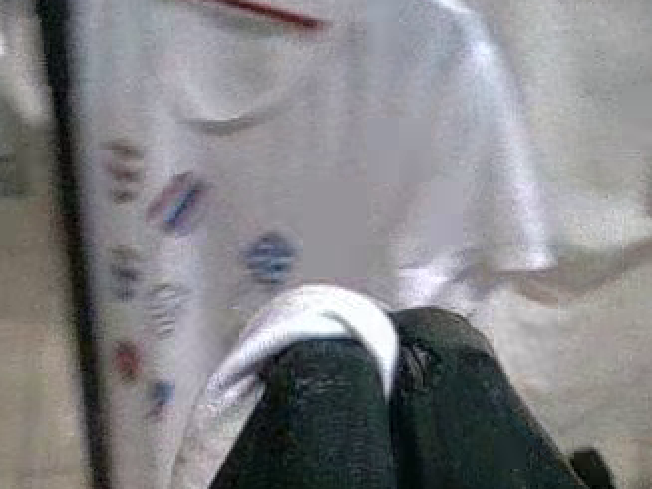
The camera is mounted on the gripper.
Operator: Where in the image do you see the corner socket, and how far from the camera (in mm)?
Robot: This photo doesn't show any corner socket.
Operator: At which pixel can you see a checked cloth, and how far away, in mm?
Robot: This image doesn't seem to have a checked cloth in it.
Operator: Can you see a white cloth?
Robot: Yep.
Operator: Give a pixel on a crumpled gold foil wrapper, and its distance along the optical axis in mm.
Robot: No crumpled gold foil wrapper in view, so I can't say.
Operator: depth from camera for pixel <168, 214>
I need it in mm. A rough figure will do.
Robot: 612 mm, roughly.
